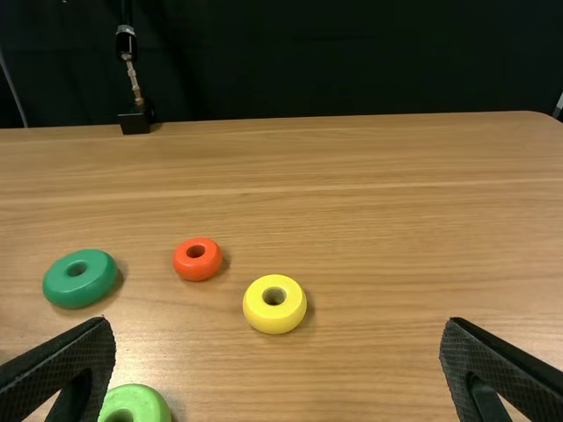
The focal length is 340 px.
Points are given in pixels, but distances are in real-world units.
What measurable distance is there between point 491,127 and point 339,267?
0.413 meters

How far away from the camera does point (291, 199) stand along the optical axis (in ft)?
1.306

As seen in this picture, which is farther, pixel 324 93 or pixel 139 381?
pixel 324 93

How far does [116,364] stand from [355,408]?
16.7 cm

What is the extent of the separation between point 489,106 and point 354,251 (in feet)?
1.704

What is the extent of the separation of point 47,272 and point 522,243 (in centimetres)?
45.3

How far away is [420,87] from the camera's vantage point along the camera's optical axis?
627 mm

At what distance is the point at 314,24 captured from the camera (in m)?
0.571

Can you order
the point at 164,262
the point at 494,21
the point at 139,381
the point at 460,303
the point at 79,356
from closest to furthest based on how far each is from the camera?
1. the point at 79,356
2. the point at 139,381
3. the point at 460,303
4. the point at 164,262
5. the point at 494,21

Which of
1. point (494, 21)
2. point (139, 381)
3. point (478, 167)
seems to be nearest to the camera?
point (139, 381)

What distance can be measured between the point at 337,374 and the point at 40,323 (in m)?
0.236

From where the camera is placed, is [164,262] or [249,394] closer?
[249,394]

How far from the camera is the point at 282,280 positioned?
10.72 inches

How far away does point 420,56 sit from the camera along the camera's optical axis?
596mm

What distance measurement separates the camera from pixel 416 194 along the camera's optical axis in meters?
0.398

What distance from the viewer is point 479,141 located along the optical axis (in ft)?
1.639

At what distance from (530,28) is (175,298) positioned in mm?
700

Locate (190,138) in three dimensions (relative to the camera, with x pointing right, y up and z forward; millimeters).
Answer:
(-136, 118, 544)

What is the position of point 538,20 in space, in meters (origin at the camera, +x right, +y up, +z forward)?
(0.436, 0.319, 0.562)

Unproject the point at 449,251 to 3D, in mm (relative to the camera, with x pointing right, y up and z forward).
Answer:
(165, -36, 321)

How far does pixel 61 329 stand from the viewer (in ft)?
0.873

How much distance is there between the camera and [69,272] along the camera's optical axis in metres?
0.291

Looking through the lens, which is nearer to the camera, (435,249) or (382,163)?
(435,249)
